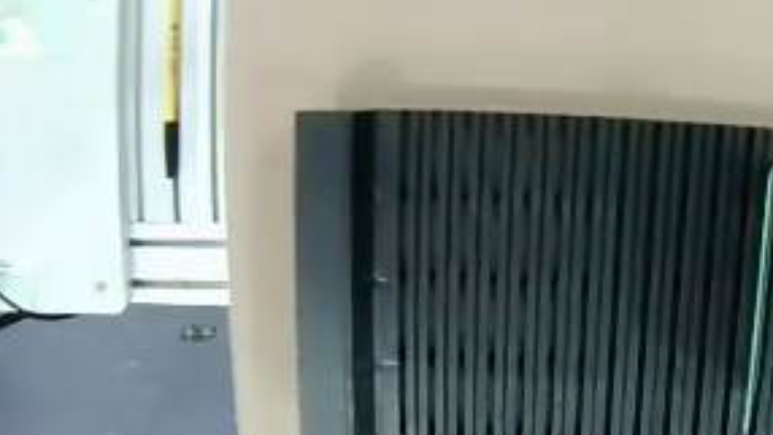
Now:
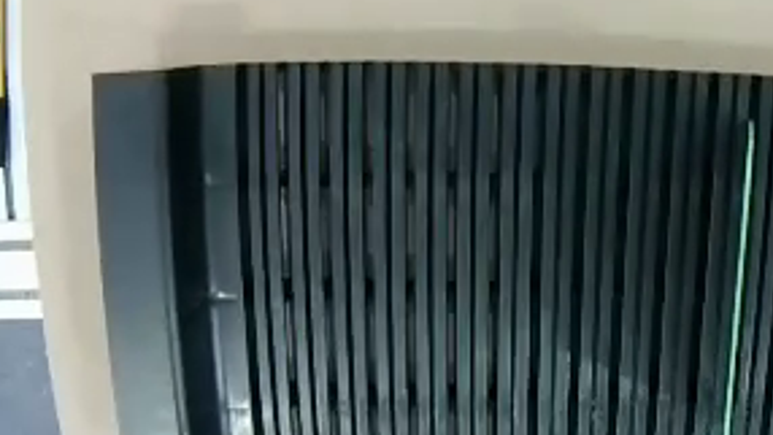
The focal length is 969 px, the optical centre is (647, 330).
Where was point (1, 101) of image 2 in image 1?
[173, 124]
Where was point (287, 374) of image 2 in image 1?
[427, 341]
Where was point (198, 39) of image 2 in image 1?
[369, 88]
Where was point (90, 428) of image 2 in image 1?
[261, 382]
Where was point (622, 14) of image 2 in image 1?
[685, 83]
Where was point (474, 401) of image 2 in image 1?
[567, 367]
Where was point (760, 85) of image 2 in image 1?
out of view
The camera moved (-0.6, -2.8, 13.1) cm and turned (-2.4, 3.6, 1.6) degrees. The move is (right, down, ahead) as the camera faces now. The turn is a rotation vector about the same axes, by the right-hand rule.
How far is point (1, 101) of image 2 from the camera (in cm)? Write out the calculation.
Same point in image 1: (173, 124)
Lens distortion: too large to triangulate
Estimated depth ≈ 45.5 cm
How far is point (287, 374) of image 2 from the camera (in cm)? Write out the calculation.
Same point in image 1: (427, 341)
Lens distortion: too large to triangulate
Estimated depth ≈ 36.4 cm
